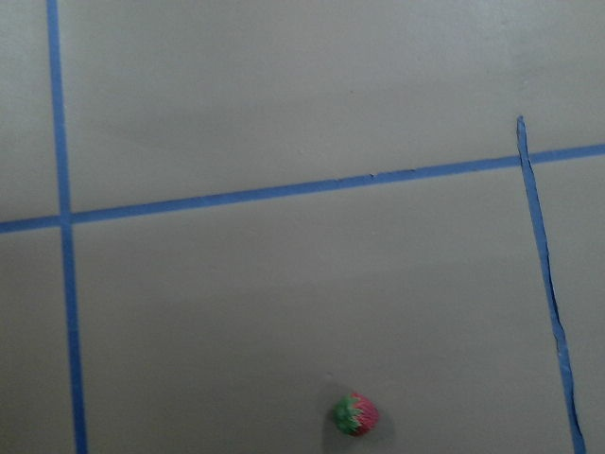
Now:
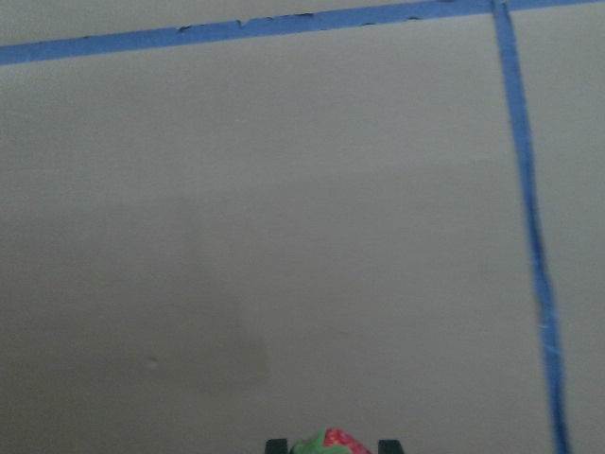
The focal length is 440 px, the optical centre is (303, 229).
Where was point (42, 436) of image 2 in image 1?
[266, 420]
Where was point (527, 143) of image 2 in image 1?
[545, 243]
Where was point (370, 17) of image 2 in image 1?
[448, 170]
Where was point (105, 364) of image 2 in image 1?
[302, 377]
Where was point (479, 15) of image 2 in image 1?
[513, 167]
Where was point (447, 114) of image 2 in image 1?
[496, 227]
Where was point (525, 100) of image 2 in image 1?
[543, 218]
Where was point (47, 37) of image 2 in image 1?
[262, 186]
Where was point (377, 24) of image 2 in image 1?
[452, 174]
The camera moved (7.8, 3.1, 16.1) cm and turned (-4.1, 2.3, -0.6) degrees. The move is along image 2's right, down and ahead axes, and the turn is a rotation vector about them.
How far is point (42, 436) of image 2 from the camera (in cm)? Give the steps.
Same point in image 1: (266, 420)
Lens distortion: small
With the camera's turn undone = (266, 420) rotated by (4.1, -2.3, 0.6) degrees = (248, 384)
Shift in x = 248 - 42 = 206 px
Pixels from centre = 248 - 303 = -55 px
Depth = (focal length · move right - pixels from centre · move ahead) / shift = (440 · 7.8 - (-55) · 16.1) / 206 = (3432 - (-885.5)) / 206 = 4317.5 / 206 = 21.0 cm
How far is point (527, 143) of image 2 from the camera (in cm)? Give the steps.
Same point in image 1: (545, 243)
Lens distortion: small
With the camera's turn undone = (545, 243) rotated by (4.1, -2.3, 0.6) degrees = (523, 214)
Shift in y = 214 - 143 = 71 px
Pixels from centre = 214 - 229 = -15 px
Depth = (focal length · move down - pixels from centre · move ahead) / shift = (440 · 3.1 - (-15) · 16.1) / 71 = (1364 - (-241.5)) / 71 = 1605.5 / 71 = 22.6 cm
